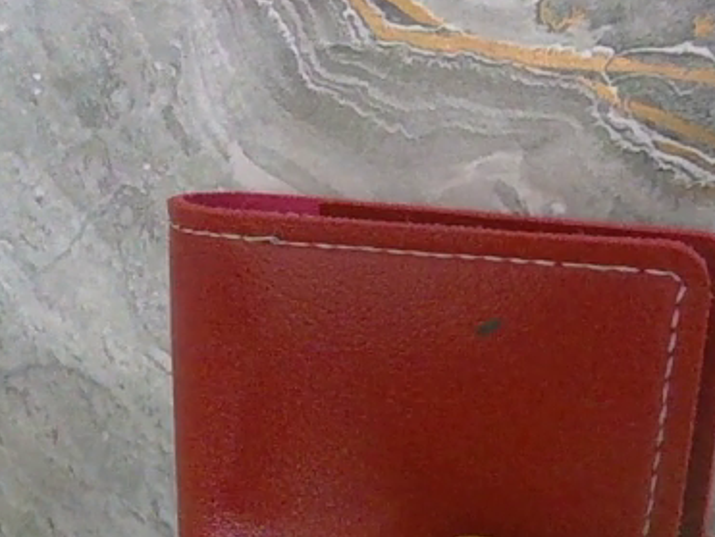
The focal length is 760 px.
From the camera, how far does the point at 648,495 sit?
0.086 m

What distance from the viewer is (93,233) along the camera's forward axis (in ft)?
0.442

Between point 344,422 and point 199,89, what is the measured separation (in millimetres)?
59

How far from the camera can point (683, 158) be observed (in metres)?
0.092

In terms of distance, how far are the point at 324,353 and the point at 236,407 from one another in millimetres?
16

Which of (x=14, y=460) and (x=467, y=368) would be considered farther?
(x=14, y=460)

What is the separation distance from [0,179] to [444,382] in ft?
0.310

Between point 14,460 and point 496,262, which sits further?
point 14,460

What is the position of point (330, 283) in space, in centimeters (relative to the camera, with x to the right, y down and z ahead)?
(-0.3, 0.2, 9.1)

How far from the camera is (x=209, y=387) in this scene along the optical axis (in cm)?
10.2

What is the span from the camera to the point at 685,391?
0.084 meters

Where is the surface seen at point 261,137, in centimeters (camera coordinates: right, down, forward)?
(-1.4, -2.0, 11.8)

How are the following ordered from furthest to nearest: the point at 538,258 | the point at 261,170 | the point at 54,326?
1. the point at 54,326
2. the point at 261,170
3. the point at 538,258

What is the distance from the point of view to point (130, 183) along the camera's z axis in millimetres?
130

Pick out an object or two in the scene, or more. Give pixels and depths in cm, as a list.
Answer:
- card holder [424, 391]: 9.1 cm

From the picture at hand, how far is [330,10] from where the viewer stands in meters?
0.111

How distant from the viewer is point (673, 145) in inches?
3.64
